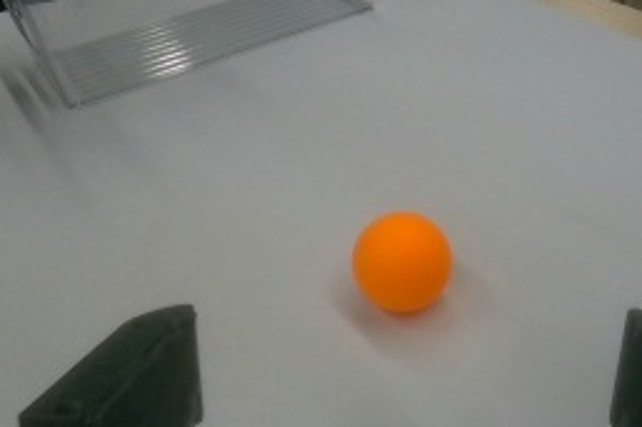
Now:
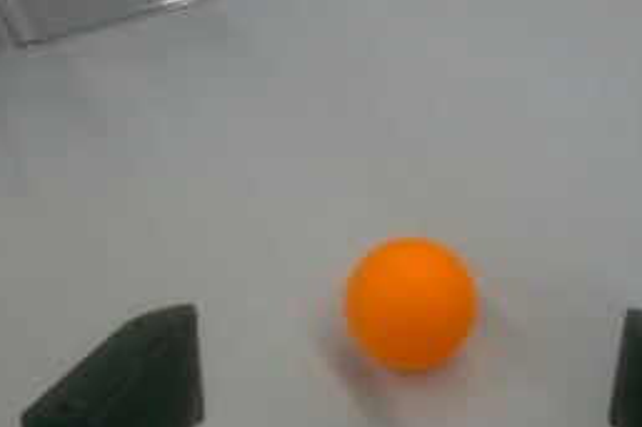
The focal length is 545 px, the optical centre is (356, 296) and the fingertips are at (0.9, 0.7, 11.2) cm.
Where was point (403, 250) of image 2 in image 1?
[397, 222]
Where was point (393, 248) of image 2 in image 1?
[389, 221]
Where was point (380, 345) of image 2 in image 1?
[379, 295]
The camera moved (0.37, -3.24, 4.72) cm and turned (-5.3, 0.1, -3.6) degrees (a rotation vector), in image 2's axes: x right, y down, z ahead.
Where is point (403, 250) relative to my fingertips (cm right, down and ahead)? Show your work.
Match in image 1: (397, 222)
Lens distortion: small
Corrected for the turn = (397, 222) rotated by (5.3, -0.1, 3.6) degrees = (403, 173)
Disparity in y = 173 - 250 = -77 px
Pixels from centre = 173 - 296 = -123 px
Depth = (focal length · move down - pixels from centre · move ahead) / disparity = (545 · (-3.24) - (-123) · 4.72) / (-77) = (-1765.8 - (-580.56)) / (-77) = -1185.24 / (-77) = 15.4 cm
Right of the camera = (x - centre x) · depth / focal length = (403 - 356) · 15.4 / 545 = 1.3 cm
Down from the camera = (y - centre y) · depth / focal length = (250 - 296) · 15.4 / 545 = -1.3 cm
Offset = (right, down, depth) - fingertips = (1.3, -1.3, 15.4) - (0.9, 0.7, 11.2) = (0.4, -2.0, 4.2) cm
Would closing now pinch that exact spot? no
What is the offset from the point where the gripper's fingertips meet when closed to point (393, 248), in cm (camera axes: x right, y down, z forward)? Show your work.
Match in image 1: (389, 221)
Lens distortion: small
Corrected for the turn = (389, 221) rotated by (5.3, -0.1, 3.6) degrees = (395, 171)
Disparity in y = 171 - 248 = -77 px
Pixels from centre = 171 - 296 = -125 px
Depth = (focal length · move down - pixels from centre · move ahead) / disparity = (545 · (-3.24) - (-125) · 4.72) / (-77) = (-1765.8 - (-590)) / (-77) = -1175.8 / (-77) = 15.3 cm
Right of the camera = (x - centre x) · depth / focal length = (393 - 356) · 15.3 / 545 = 1.0 cm
Down from the camera = (y - centre y) · depth / focal length = (248 - 296) · 15.3 / 545 = -1.3 cm
Offset = (right, down, depth) - fingertips = (1.0, -1.3, 15.3) - (0.9, 0.7, 11.2) = (0.1, -2.0, 4.1) cm
Would closing now pinch that exact spot? no
